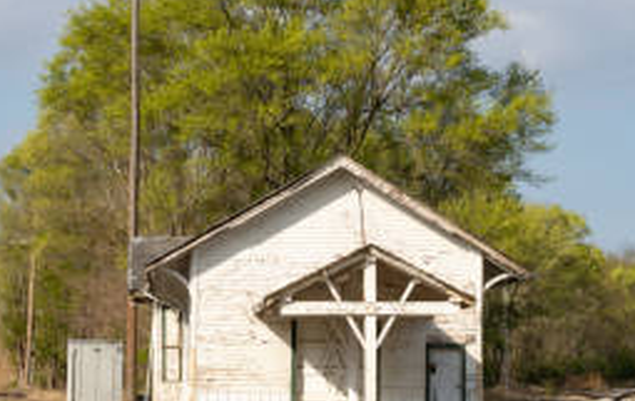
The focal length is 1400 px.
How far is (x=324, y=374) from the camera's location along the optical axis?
100ft

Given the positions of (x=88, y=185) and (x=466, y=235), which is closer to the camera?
(x=466, y=235)

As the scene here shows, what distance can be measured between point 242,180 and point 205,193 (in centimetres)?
175

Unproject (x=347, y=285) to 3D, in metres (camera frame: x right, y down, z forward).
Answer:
(0.63, 1.81, 30.18)

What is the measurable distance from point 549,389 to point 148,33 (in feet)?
130

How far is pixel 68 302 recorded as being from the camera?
61.7 m

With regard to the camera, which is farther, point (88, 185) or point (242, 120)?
point (88, 185)

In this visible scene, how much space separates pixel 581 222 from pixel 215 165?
38.1m

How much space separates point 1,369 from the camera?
243 feet

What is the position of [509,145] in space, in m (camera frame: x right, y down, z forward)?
(6.07, -1.74, 44.57)

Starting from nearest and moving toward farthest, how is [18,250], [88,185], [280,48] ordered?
[280,48] → [88,185] → [18,250]

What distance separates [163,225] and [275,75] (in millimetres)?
7858

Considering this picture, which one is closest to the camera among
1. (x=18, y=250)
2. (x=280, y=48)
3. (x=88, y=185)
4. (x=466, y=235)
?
(x=466, y=235)

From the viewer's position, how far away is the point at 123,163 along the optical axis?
50696 mm

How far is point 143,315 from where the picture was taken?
186 feet

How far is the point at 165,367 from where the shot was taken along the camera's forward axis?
128 ft

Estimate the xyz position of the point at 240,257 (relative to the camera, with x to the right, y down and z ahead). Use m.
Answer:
(-1.68, 1.24, 30.53)

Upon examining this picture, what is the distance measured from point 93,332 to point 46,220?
5.08m

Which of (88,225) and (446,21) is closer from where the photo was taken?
(446,21)

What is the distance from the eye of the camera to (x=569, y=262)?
7245 centimetres

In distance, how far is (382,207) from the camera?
1228 inches

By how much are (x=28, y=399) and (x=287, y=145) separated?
51.3 feet

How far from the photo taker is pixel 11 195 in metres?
75.9
